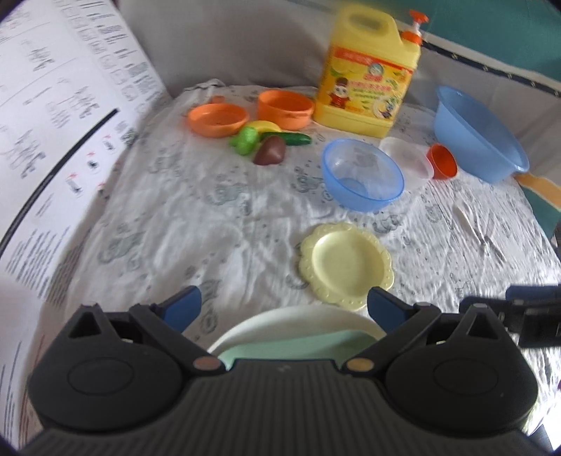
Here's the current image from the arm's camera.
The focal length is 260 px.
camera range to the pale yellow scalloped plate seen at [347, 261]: 254 mm.
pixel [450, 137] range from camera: 426 mm.
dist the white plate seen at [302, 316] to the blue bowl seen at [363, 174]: 232 mm.
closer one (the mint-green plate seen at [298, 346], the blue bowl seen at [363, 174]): The mint-green plate.
